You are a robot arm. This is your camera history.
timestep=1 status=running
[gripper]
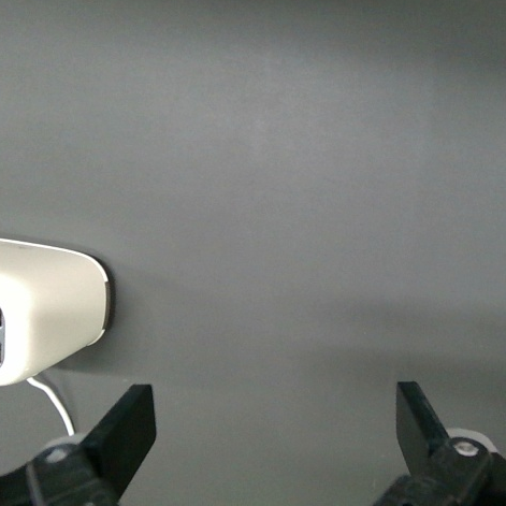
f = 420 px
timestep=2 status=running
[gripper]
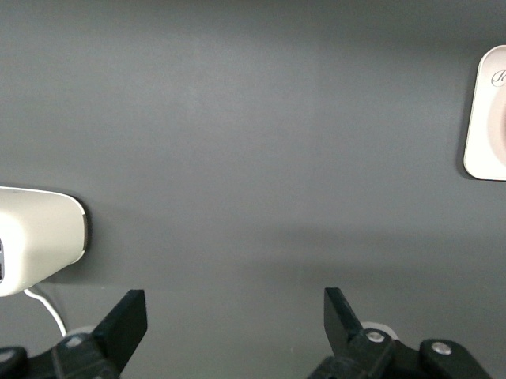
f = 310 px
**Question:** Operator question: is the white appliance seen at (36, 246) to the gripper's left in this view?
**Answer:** yes

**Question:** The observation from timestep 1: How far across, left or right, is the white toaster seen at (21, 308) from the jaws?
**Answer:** left: 28.3 cm

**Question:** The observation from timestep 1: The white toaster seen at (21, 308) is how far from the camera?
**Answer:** 42.9 cm

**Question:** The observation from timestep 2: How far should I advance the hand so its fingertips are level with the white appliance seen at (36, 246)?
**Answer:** 27.7 cm

